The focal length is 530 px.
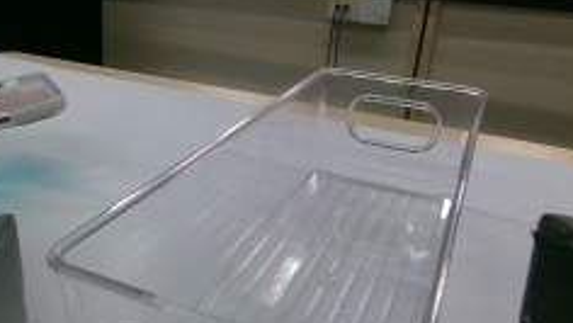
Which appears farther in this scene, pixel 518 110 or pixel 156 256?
pixel 518 110

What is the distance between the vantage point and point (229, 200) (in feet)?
0.79

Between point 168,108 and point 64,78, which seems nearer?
point 168,108

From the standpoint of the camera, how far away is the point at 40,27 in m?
1.38

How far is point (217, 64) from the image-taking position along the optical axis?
5.566 feet

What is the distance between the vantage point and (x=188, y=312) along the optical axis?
12.1 centimetres

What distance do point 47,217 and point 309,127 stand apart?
16.7cm

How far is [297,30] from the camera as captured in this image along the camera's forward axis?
158.3 cm

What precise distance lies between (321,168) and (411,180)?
5.9 centimetres

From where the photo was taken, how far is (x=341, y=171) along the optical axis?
1.193ft

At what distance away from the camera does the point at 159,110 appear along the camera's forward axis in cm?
47.4

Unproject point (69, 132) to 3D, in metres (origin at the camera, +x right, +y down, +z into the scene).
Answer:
(-0.176, -0.024, 0.413)

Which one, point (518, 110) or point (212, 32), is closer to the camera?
point (518, 110)

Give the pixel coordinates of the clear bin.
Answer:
(294,224)

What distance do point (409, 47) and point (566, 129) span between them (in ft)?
1.52

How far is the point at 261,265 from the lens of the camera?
266 millimetres

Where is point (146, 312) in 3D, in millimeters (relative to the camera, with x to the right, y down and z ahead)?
(-34, 37, 125)

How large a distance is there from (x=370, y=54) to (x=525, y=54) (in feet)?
1.28
